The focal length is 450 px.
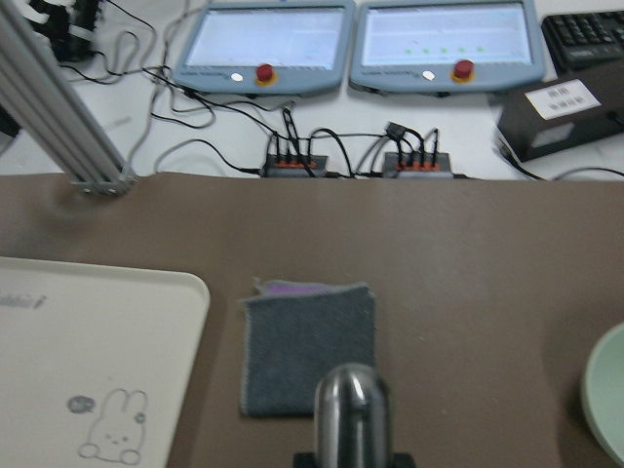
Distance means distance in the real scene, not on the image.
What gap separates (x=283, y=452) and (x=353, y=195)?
10.92 inches

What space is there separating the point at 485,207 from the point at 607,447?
0.25m

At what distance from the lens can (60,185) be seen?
0.57 metres

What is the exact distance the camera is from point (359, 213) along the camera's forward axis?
1.667ft

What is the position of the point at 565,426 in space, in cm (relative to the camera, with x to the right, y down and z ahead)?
(21.5, 16.5, 38.2)

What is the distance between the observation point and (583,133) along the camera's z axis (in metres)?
0.62

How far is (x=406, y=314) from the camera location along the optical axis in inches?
17.49

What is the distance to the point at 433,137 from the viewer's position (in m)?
0.67

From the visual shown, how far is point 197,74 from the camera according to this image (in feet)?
2.53

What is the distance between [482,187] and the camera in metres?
0.51

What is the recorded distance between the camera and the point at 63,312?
0.48m

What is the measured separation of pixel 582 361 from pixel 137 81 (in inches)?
31.54

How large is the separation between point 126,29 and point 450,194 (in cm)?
75.1

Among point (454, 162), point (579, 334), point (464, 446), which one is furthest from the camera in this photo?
point (454, 162)

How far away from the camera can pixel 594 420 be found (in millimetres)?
333

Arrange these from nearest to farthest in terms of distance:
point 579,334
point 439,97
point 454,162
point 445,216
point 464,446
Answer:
point 464,446 < point 579,334 < point 445,216 < point 454,162 < point 439,97

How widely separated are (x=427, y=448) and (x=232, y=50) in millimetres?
691

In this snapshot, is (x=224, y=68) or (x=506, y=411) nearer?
(x=506, y=411)

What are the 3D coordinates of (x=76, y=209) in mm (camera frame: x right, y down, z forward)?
(-289, -29, 550)

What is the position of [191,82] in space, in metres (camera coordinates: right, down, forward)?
(-0.206, -0.254, 0.763)

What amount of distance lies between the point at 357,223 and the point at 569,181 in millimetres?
241

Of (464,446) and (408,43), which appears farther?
(408,43)

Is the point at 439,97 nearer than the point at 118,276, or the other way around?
the point at 118,276
